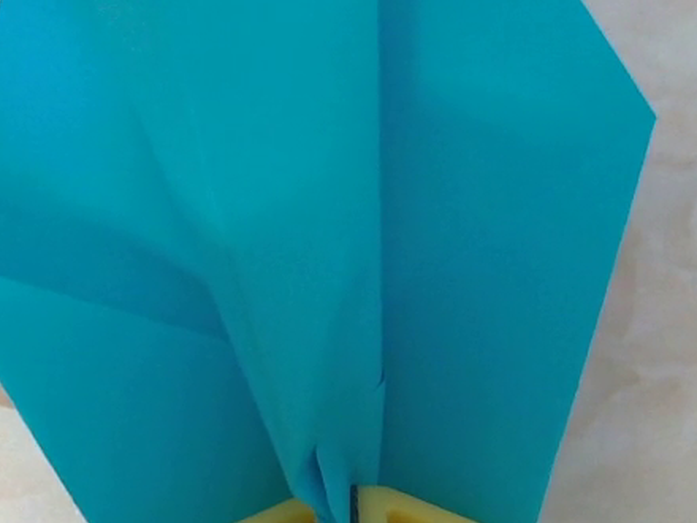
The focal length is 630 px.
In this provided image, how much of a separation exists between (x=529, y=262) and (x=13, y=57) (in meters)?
0.09

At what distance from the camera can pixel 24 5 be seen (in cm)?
9.6

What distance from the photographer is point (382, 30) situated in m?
0.10

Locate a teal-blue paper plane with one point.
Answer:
(304, 213)

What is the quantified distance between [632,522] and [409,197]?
0.207ft

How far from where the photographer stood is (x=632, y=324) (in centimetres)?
9.7

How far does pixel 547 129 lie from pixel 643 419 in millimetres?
48

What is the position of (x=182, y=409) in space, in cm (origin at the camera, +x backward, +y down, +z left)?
(-9.7, 2.3, 2.6)

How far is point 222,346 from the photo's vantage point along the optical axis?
0.317ft

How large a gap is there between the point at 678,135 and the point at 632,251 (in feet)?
0.06

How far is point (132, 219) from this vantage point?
0.10 metres

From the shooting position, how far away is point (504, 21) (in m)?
0.10

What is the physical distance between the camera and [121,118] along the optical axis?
0.10 m

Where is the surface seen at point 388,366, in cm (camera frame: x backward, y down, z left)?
(-9.6, 1.6, -0.6)

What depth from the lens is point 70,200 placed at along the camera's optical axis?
0.10 metres
